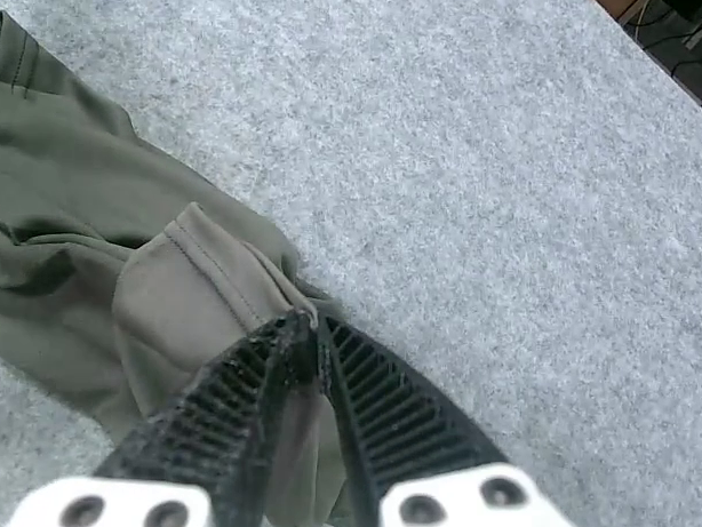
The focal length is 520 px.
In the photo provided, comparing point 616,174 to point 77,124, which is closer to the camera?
point 77,124

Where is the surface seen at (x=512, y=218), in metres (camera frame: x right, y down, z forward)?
(0.099, -0.027, 0.319)

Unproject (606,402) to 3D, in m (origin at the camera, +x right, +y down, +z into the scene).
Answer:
(0.144, 0.079, 0.298)

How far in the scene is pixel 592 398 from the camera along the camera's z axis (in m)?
0.298

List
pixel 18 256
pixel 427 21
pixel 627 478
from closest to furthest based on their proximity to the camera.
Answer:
1. pixel 18 256
2. pixel 627 478
3. pixel 427 21

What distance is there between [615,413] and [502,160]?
161 mm

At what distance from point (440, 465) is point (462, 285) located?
222mm

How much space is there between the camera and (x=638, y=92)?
0.359 metres

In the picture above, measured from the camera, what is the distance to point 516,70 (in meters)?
0.349

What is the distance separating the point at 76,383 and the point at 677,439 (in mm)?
322

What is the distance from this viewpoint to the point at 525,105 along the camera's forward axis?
34.2cm

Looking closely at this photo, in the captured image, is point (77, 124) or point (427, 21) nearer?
point (77, 124)

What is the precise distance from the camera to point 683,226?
0.336m

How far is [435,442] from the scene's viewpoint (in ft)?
0.300

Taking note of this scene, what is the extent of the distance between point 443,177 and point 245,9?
0.166m

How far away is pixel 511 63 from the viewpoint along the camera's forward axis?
35.0cm

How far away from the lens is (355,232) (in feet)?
0.992

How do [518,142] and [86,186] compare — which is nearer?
[86,186]

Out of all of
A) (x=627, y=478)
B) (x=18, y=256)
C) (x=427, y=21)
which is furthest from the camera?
(x=427, y=21)

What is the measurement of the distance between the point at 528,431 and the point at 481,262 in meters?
0.096

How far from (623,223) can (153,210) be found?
279 millimetres

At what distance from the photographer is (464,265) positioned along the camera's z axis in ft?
1.005

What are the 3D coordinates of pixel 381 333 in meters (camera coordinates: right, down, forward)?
(0.017, 0.039, 0.289)
